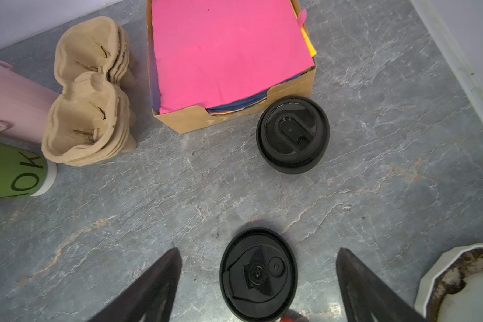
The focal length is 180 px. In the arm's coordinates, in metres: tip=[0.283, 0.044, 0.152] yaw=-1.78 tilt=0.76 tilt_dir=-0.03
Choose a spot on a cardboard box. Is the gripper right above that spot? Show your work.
Cardboard box: at (189, 119)
Where the gripper would land: (275, 230)
Gap right in the image ≈ -0.107 m
Gap up in the image ≈ 0.134 m
Image right, in the arm's axes = (cos(yaw), sin(yaw)) = (cos(-1.78), sin(-1.78)) = (-0.208, -0.978)
Image up, in the arm's axes = (-sin(yaw), cos(yaw)) = (0.978, -0.208)
Move = gap right × image right + gap up × image up = -0.107 × (-0.208, -0.978) + 0.134 × (0.978, -0.208) = (0.153, 0.077) m
Target = tip + move = (0.283, 0.044) + (0.153, 0.077) = (0.436, 0.121) m
Length of the move = √(0.153² + 0.077²) = 0.171 m
Lined up (within 0.02 m)? 0.171 ≥ 0.02, so no
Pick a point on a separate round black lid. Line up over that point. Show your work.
Separate round black lid: at (257, 270)
Where the gripper would land: (275, 230)
Gap right in the image ≈ -0.022 m
Gap up in the image ≈ -0.042 m
Image right, in the arm's axes = (cos(yaw), sin(yaw)) = (cos(-1.78), sin(-1.78)) = (-0.208, -0.978)
Image up, in the arm's axes = (-sin(yaw), cos(yaw)) = (0.978, -0.208)
Move = gap right × image right + gap up × image up = -0.022 × (-0.208, -0.978) + (-0.042) × (0.978, -0.208) = (-0.037, 0.030) m
Target = tip + move = (0.283, 0.044) + (-0.037, 0.030) = (0.246, 0.074) m
Length of the move = √((-0.037)² + 0.030²) = 0.048 m
Lined up already (within 0.02 m)? 0.048 ≥ 0.02, so no
